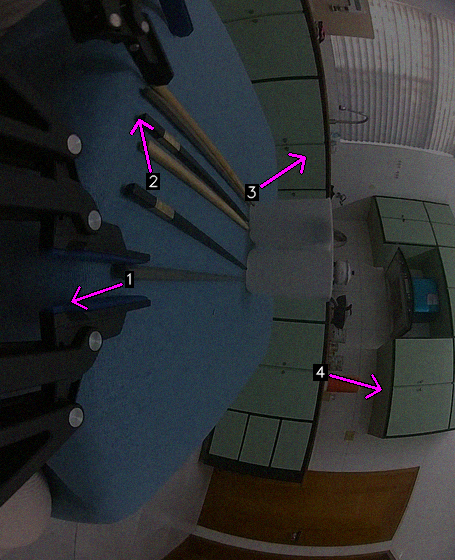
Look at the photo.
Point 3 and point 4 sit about 194 cm from each other.
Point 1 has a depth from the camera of 9 cm.
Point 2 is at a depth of 12 cm.
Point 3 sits 158 cm from the camera.
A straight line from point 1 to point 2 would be 11 cm long.
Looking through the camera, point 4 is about 169 cm away.
